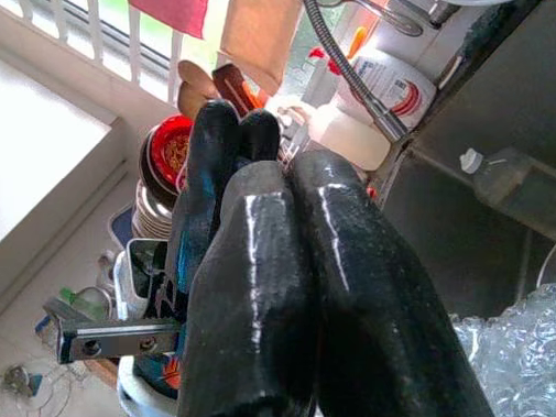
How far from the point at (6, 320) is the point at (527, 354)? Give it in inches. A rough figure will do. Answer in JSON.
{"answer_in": 47}
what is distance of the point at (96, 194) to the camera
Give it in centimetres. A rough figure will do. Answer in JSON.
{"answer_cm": 110}
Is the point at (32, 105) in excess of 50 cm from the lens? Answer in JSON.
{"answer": true}
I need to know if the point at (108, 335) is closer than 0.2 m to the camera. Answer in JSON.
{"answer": true}
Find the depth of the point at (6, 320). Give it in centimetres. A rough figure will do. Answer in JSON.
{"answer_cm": 104}
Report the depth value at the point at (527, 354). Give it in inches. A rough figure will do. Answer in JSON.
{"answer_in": 5}
